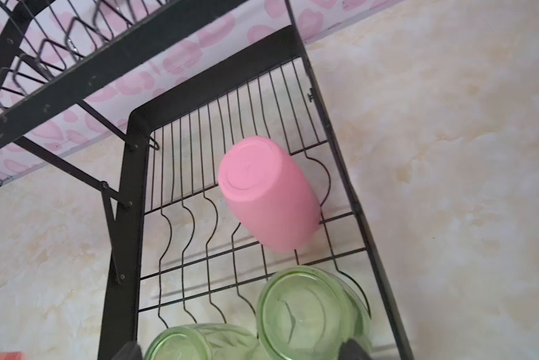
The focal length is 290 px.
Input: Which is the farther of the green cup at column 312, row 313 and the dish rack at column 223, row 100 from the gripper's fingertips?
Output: The dish rack.
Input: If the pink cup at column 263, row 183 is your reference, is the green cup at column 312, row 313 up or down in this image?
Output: Down.
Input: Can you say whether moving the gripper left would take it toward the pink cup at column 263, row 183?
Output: Nope.
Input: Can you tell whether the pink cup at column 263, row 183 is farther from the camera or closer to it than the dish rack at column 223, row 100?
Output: Closer.
